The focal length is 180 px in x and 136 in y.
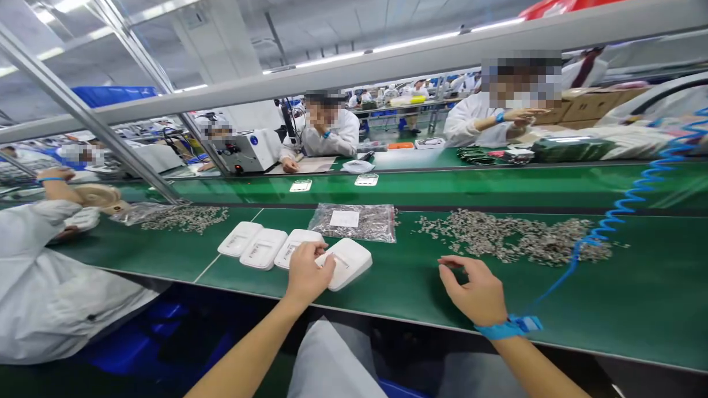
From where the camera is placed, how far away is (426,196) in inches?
57.72

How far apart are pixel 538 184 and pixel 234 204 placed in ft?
7.600

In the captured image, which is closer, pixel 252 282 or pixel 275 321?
pixel 275 321

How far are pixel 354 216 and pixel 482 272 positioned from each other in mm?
316

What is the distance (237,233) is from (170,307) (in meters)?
0.480

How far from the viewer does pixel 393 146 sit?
119.77 inches

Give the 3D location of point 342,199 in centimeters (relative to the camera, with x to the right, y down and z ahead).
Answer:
(-9.4, 0.4, 139.0)

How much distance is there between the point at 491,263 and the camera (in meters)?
0.438

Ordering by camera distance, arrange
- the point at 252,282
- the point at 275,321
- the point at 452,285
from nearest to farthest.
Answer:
the point at 275,321 < the point at 452,285 < the point at 252,282

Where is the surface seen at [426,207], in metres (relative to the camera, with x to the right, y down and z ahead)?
(0.572, 0.095, 1.561)

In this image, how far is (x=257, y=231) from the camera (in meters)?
0.493

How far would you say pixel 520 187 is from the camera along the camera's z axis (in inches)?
59.23

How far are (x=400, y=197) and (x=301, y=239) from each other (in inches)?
43.14

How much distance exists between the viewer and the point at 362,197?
4.457 feet

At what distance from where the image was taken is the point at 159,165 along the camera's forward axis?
4.181 ft

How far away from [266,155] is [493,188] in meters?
1.632

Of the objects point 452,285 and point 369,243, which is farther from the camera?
point 369,243

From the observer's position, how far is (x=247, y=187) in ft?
3.641

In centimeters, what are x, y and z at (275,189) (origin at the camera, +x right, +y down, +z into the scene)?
(-50.4, -8.1, 110.7)

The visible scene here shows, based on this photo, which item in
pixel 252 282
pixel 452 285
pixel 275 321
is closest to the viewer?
pixel 275 321

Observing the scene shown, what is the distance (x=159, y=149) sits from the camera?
1.233m

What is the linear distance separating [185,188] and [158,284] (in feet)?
4.199
